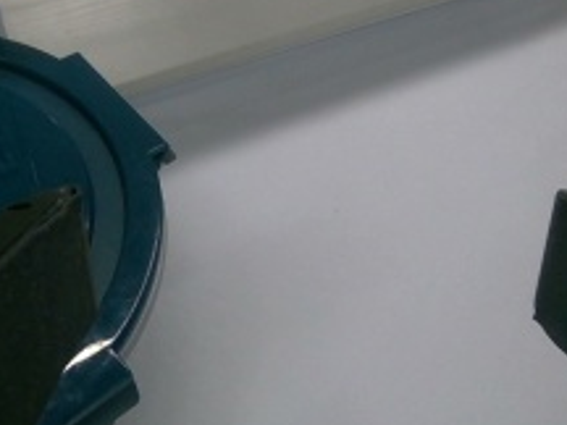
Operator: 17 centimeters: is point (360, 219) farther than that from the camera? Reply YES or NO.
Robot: YES.
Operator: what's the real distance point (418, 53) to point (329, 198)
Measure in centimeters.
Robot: About 11.8 centimeters.
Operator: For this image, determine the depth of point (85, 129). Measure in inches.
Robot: Around 7.0 inches.
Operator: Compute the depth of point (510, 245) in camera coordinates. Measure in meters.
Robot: Maybe 0.263 meters.
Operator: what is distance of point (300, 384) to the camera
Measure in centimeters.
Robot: Maybe 21.0 centimeters.
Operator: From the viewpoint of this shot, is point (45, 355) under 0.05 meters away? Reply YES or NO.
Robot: NO.
